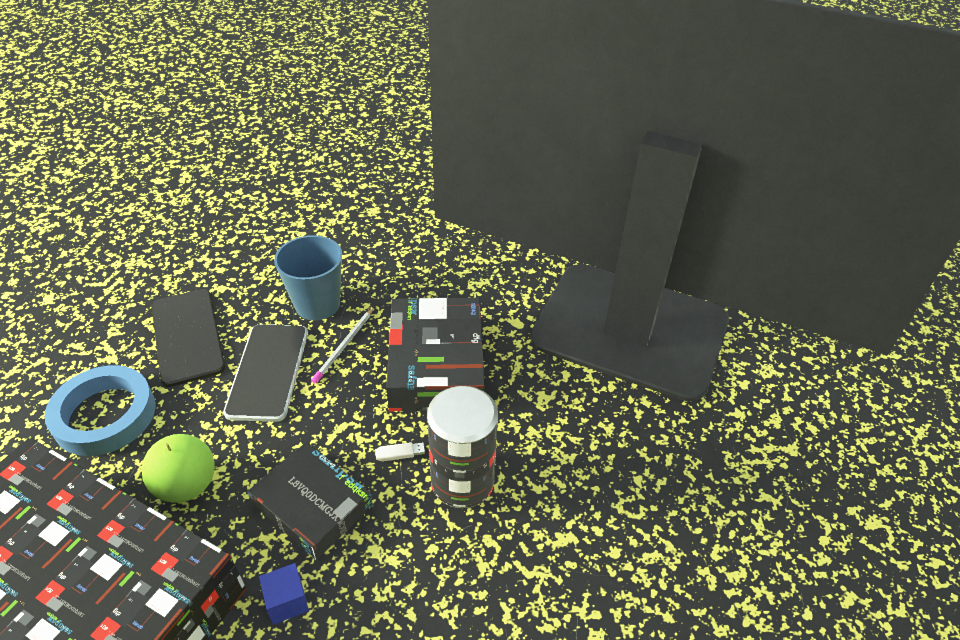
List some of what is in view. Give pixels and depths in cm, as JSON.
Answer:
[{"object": "cube", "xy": [283, 593], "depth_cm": 65.5}, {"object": "can", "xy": [462, 445], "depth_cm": 67.0}]

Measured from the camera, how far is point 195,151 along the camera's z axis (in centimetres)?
119.4

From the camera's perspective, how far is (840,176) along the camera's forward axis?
68.7cm

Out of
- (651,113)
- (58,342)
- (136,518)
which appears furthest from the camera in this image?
(58,342)

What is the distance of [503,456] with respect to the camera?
0.80 m

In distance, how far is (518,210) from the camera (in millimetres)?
877

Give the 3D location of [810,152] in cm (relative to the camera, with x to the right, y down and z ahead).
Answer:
(30.5, -15.5, 68.4)

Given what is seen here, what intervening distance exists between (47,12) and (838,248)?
1.60m

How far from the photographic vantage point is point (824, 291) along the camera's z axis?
774 mm

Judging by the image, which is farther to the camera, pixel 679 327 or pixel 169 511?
pixel 679 327

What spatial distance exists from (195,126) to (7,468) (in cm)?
72.2

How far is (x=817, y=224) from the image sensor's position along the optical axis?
2.389 ft

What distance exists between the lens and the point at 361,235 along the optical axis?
1.05 metres

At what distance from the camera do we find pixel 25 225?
105.6 centimetres

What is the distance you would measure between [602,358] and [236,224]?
0.56m

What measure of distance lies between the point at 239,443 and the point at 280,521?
12.7 cm

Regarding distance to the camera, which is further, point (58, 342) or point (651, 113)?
point (58, 342)

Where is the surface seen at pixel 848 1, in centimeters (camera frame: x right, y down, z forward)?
(82.4, -71.2, 165.6)
